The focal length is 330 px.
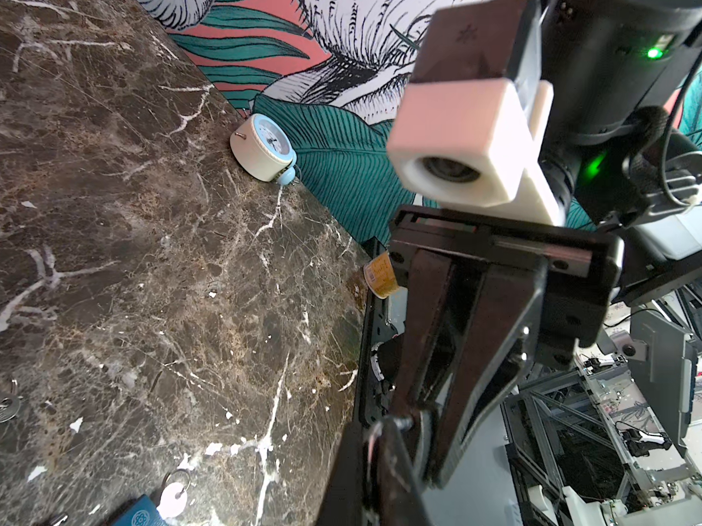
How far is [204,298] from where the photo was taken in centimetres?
35.2

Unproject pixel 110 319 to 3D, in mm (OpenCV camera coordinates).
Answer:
(-193, 42, 278)

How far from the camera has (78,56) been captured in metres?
0.370

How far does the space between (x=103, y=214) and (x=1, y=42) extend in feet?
0.579

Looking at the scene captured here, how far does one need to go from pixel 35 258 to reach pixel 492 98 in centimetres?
32.5

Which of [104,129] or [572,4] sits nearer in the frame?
[572,4]

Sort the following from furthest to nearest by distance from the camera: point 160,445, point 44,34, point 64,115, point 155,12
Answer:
point 155,12 → point 44,34 → point 64,115 → point 160,445

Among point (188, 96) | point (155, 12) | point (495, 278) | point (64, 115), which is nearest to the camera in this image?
point (495, 278)

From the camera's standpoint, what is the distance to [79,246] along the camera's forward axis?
28.6cm

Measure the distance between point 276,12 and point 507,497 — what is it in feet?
3.136

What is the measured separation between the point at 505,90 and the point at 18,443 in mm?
306

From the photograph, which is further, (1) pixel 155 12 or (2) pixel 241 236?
(1) pixel 155 12

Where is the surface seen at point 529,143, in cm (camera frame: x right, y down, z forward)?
(5.3, -3.3, 9.4)

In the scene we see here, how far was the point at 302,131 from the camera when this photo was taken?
644 millimetres

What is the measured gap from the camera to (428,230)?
157mm

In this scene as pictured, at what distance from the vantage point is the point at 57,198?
0.950ft

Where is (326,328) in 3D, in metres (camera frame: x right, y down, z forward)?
(-0.034, 0.088, 0.481)

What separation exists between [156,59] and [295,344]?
0.416 m

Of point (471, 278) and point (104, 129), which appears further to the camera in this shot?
point (104, 129)

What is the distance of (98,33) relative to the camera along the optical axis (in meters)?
0.406

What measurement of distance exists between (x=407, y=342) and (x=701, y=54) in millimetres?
181

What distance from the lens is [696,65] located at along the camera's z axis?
0.467 feet

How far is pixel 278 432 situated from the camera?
1.138 feet
